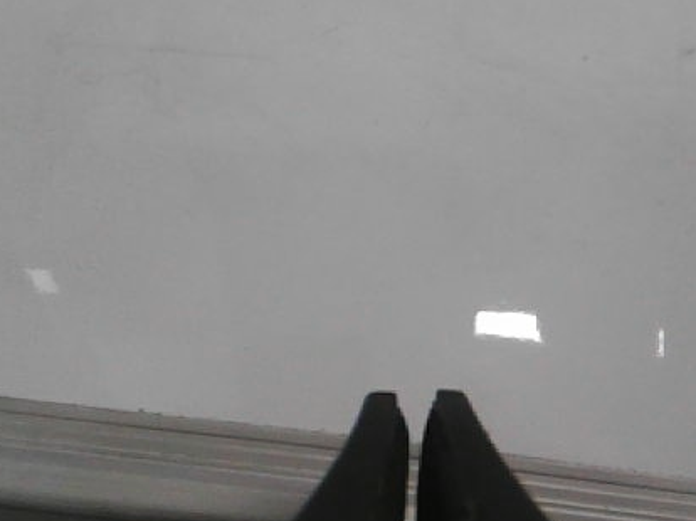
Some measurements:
[INFO] forward distance from the fingertips along the gripper's pointing direction to the rail at 81,436 (centimetres): 4
[INFO] the rail at 81,436 left or right of hand: left
